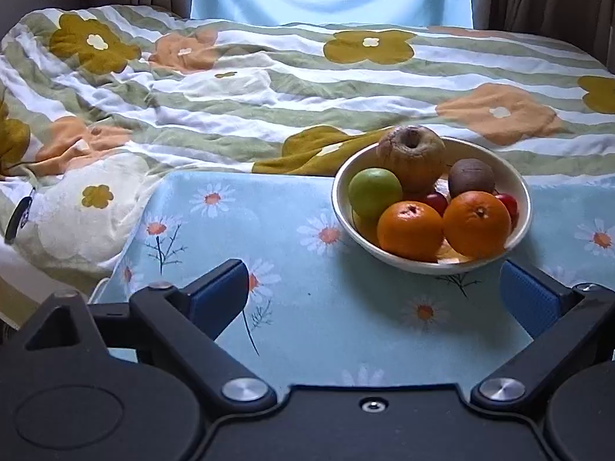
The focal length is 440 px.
Prompt: Width of the orange near [476, 220] please. I need it in centimeters. Leave out the unit.
Response: 5.7

Prompt: Please tell me the depth of the bowl near [508, 180] as seen from the camera. I need it in centimeters. Leave out the unit.
Response: 45.4

Prompt: What depth does the camera see the orange near [476, 220] at, in centimeters? Leave out the unit.
Response: 34.3

